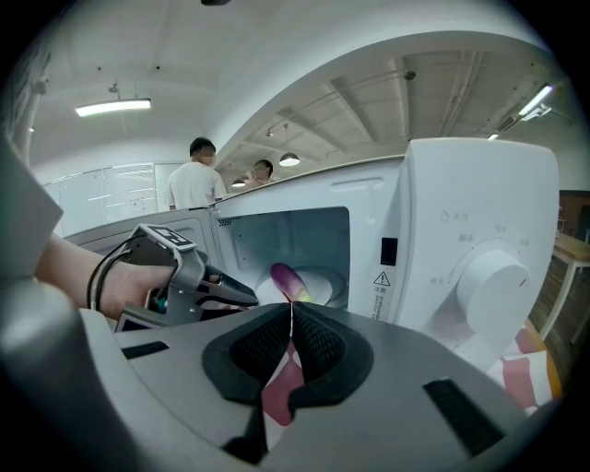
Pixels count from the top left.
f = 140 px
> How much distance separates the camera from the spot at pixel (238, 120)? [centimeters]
About 150.0 cm.
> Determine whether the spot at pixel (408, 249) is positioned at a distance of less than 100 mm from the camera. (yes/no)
Yes.
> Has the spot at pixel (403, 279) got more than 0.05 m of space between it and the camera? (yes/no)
Yes.
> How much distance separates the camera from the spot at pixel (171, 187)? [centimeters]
80.5 cm from the camera.
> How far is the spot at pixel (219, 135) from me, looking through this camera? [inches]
I'd say 75.3 in.
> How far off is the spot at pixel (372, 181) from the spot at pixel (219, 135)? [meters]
Estimated: 2.756 m.
